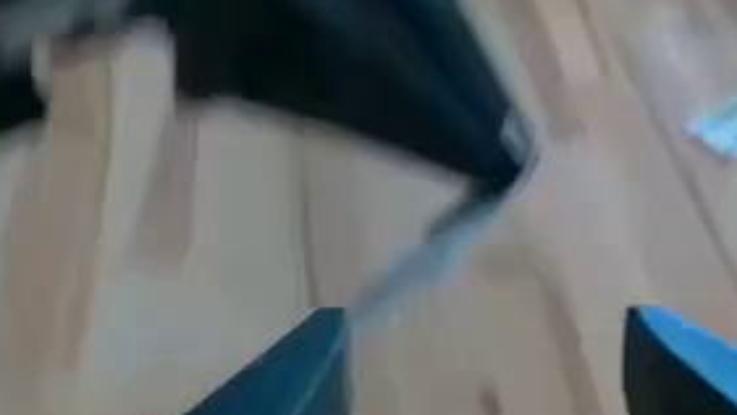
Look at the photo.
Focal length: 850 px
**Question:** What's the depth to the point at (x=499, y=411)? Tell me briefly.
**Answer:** Estimated at 36.3 centimetres.

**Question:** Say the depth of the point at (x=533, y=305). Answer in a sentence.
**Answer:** It's 40.3 centimetres away.

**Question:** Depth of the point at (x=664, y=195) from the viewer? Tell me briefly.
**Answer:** About 45.8 centimetres.

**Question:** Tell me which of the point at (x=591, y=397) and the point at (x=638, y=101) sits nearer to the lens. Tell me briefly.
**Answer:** Looks like the point at (x=591, y=397).

